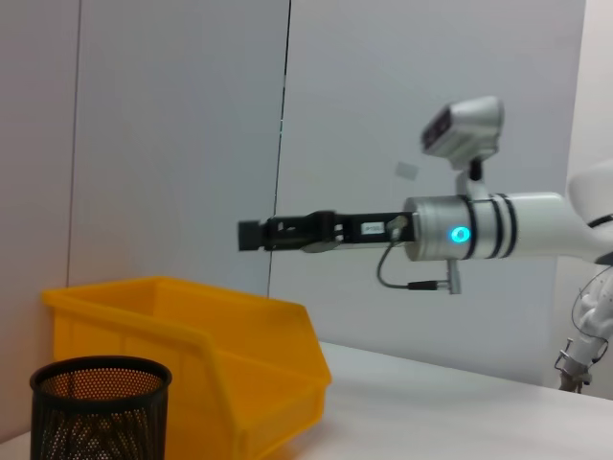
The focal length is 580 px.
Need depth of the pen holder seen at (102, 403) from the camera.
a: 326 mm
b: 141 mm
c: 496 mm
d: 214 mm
a
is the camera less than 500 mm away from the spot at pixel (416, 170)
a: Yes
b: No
b
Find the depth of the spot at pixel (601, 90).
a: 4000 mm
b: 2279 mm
b
